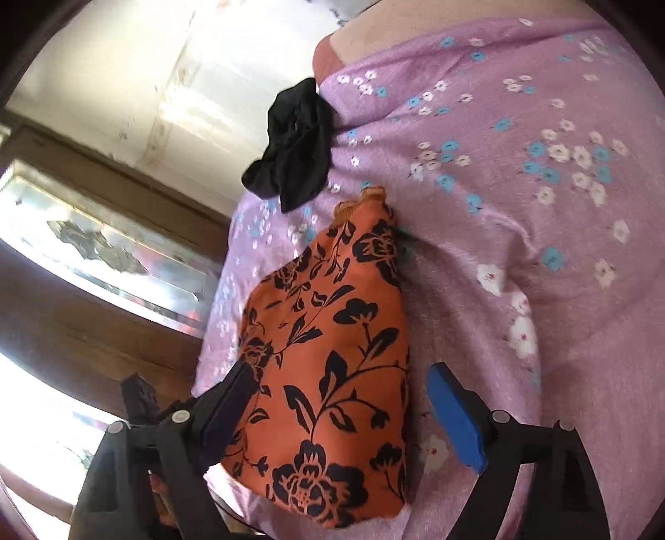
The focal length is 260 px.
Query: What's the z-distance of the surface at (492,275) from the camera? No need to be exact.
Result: 0.15 meters
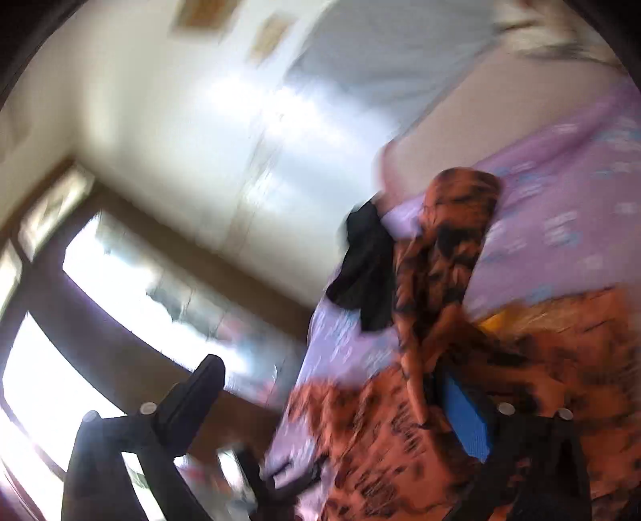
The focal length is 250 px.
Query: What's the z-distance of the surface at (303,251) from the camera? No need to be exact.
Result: 1.16 meters
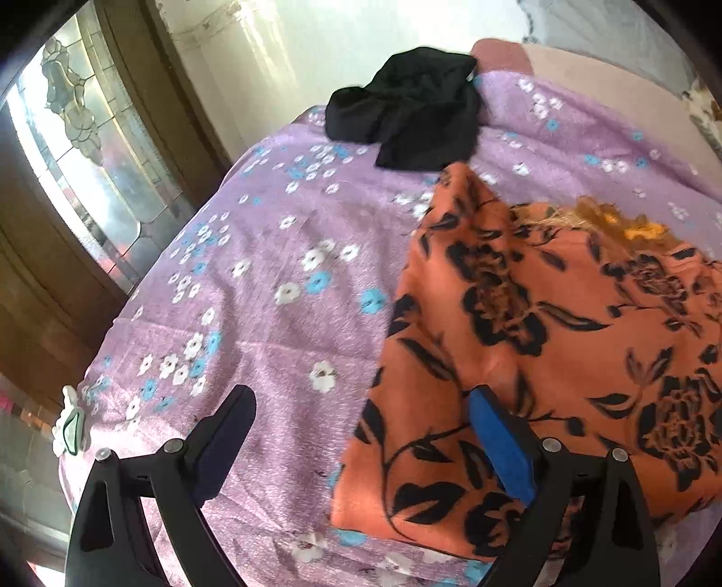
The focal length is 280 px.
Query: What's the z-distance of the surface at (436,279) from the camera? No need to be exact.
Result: 0.14 meters
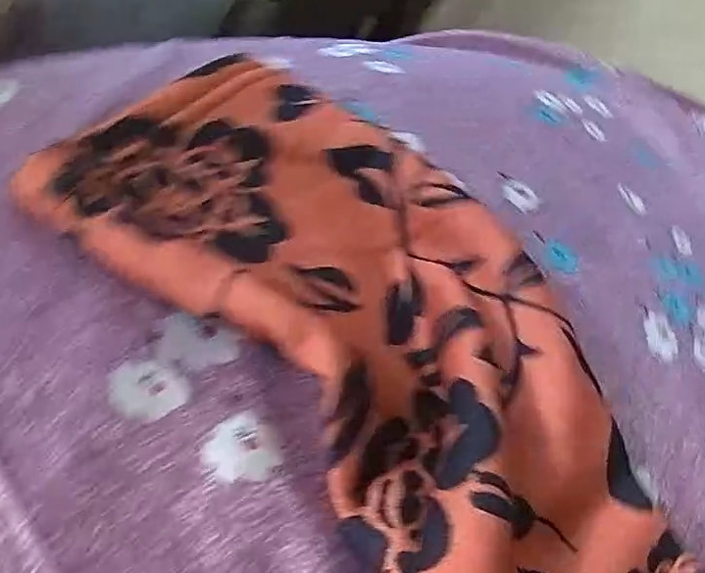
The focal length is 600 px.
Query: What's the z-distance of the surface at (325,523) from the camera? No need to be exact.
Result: 0.12 meters
